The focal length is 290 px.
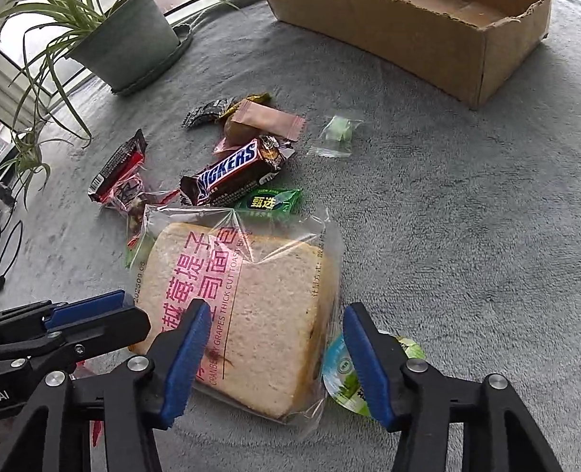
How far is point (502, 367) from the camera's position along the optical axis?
10.0cm

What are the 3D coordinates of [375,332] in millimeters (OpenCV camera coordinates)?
(29, 33, 94)

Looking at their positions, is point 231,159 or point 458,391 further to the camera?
point 231,159

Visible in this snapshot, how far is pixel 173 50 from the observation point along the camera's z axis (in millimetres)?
319

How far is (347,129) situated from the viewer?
0.168 meters

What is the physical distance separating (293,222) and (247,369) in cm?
6.6

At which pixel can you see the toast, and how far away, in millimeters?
[239, 307], 121 millimeters

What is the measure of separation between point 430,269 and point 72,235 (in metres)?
0.329

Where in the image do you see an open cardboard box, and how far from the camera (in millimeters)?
(410, 12), 125 millimeters

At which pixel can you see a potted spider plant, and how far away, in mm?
[120,36], 249 mm

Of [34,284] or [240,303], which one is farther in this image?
[34,284]

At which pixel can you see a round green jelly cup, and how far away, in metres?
[345,376], 0.110 metres

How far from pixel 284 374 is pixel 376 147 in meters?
0.134

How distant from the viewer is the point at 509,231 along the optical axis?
0.122 metres

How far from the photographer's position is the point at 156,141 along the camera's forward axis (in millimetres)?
254

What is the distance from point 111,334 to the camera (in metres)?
0.111

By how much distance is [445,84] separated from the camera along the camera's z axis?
157 millimetres

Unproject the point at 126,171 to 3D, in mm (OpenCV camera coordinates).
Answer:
(-140, -55, 221)

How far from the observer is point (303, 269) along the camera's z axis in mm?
119

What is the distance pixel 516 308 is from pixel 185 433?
0.191 meters

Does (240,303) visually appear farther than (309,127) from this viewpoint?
No
